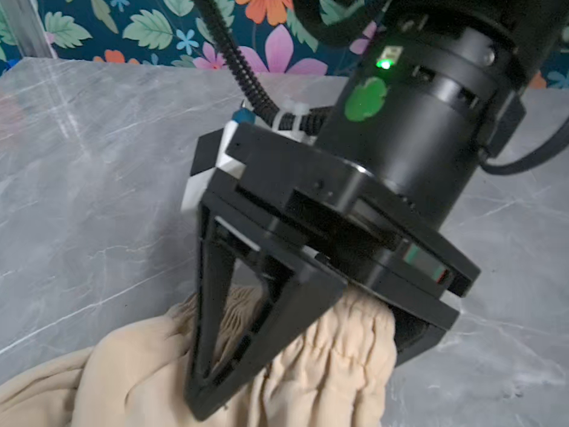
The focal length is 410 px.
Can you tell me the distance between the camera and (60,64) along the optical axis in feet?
1.748

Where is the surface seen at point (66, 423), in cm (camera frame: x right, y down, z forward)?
(-11.8, 10.6, 19.4)

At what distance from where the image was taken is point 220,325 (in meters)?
0.159

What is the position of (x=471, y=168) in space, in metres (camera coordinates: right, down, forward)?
(0.061, -0.013, 0.151)

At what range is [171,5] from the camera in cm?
54.0

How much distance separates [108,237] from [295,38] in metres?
0.350

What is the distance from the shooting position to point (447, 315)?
0.161 metres

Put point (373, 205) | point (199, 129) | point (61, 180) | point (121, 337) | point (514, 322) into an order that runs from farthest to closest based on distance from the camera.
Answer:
point (199, 129) > point (61, 180) > point (514, 322) > point (121, 337) > point (373, 205)

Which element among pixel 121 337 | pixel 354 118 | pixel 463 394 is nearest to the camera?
pixel 354 118

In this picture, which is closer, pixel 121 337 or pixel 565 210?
pixel 121 337

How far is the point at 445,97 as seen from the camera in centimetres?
14.0

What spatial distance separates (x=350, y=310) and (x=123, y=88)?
0.424 metres

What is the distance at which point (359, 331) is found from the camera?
0.541ft

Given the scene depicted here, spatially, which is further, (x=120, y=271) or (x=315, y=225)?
(x=120, y=271)

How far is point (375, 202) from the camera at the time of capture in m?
0.119

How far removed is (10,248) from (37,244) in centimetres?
2.3

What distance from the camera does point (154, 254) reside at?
300mm

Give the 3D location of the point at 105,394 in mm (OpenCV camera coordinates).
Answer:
(-86, 81, 176)

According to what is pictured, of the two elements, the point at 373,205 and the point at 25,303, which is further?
the point at 25,303

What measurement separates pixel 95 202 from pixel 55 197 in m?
0.044

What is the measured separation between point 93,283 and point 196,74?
0.295m

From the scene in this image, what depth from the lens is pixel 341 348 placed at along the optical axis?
6.49 inches

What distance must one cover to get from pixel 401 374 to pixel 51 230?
28.7 cm
